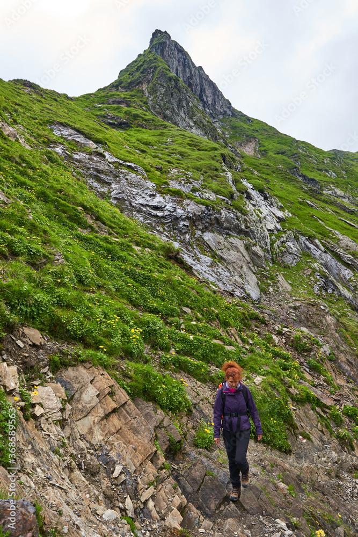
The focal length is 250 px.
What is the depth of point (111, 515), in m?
4.746
